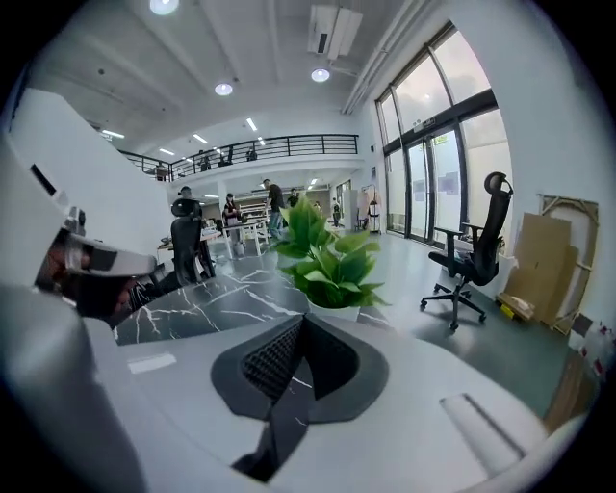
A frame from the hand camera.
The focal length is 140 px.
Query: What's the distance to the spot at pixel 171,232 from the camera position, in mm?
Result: 860 mm.
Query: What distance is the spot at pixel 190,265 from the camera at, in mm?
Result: 1103 mm.
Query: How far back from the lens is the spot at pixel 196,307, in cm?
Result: 37.7 cm.
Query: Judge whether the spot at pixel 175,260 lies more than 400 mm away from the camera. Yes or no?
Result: Yes.
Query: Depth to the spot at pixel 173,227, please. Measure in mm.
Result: 864 mm.
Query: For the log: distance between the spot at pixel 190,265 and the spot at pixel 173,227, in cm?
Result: 39.9 cm.
